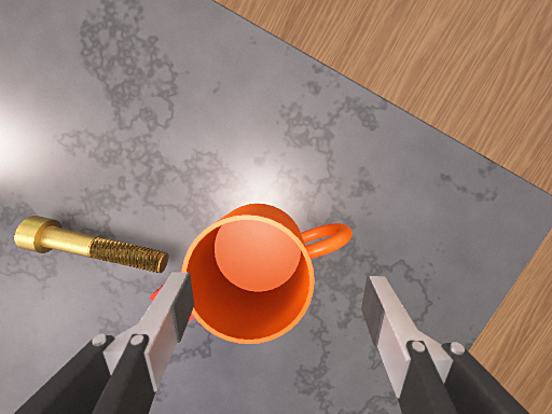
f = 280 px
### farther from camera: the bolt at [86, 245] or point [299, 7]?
point [299, 7]

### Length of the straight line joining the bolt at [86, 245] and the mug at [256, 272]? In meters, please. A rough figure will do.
0.15 meters

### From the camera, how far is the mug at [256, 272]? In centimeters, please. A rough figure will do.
26 centimeters

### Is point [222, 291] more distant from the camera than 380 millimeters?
nope

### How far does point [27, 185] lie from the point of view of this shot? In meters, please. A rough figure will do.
0.26 meters

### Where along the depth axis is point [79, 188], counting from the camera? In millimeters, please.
262 millimeters

